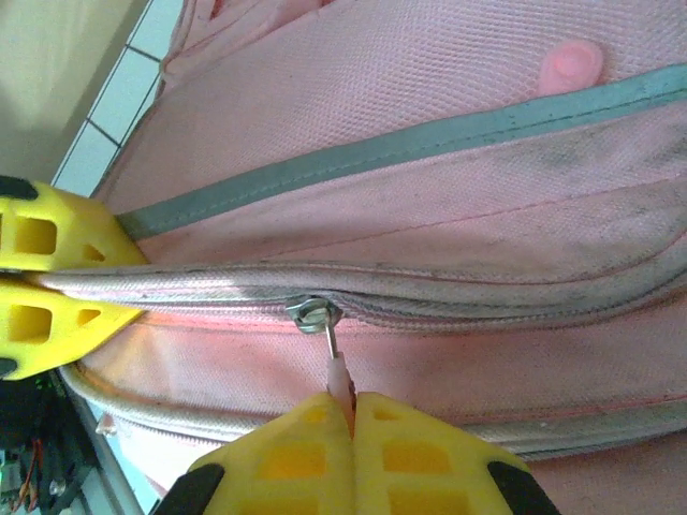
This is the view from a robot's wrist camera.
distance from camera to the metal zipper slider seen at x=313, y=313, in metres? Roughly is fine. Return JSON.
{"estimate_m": 0.10}
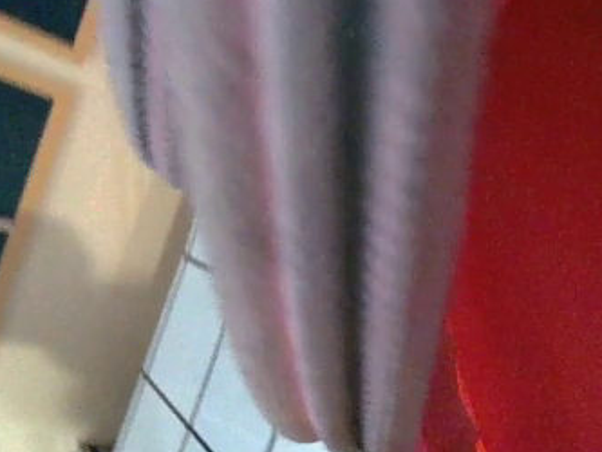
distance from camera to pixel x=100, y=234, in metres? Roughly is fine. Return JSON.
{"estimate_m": 0.62}
